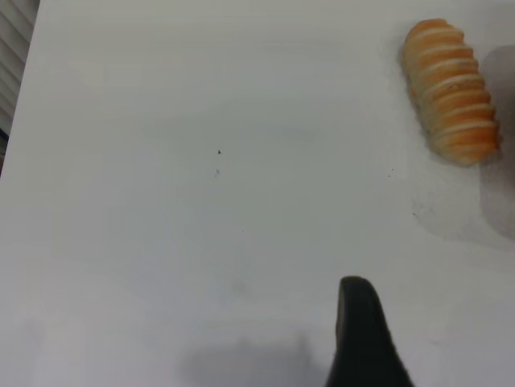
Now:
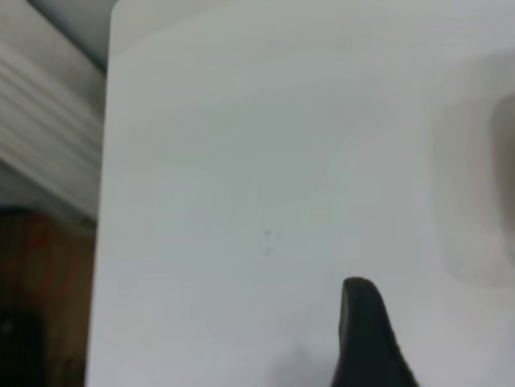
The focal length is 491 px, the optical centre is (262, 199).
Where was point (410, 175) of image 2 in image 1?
[385, 114]
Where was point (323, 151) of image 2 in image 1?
[292, 73]
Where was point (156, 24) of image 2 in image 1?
out of view
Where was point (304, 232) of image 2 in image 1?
[258, 159]
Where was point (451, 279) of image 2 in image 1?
[414, 230]
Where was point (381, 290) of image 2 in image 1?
[335, 233]
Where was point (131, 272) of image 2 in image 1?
[40, 175]
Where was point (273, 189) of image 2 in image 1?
[230, 107]
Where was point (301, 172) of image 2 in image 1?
[264, 92]
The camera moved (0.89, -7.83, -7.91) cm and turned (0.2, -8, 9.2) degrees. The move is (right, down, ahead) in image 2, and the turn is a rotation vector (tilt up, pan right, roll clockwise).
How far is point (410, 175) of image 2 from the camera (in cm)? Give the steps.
Same point in image 1: (385, 114)
Lens distortion: small
With the camera's turn undone = (385, 114) rotated by (-0.2, 8, -9.2) degrees = (445, 87)
Disparity in y = 87 - 175 = -88 px
Pixels from centre = 87 - 199 = -112 px
Depth = (focal length · move down - pixels from centre · move ahead) / disparity = (491 · (-7.83) - (-112) · (-7.91)) / (-88) = (-3844.53 - 885.92) / (-88) = -4730.45 / (-88) = 53.8 cm
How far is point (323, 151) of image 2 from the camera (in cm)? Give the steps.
Same point in image 1: (292, 73)
Lens distortion: small
With the camera's turn undone = (292, 73) rotated by (-0.2, 8, -9.2) degrees = (341, 64)
Disparity in y = 64 - 151 = -87 px
Pixels from centre = 64 - 199 = -135 px
Depth = (focal length · move down - pixels from centre · move ahead) / disparity = (491 · (-7.83) - (-135) · (-7.91)) / (-87) = (-3844.53 - 1067.85) / (-87) = -4912.38 / (-87) = 56.5 cm
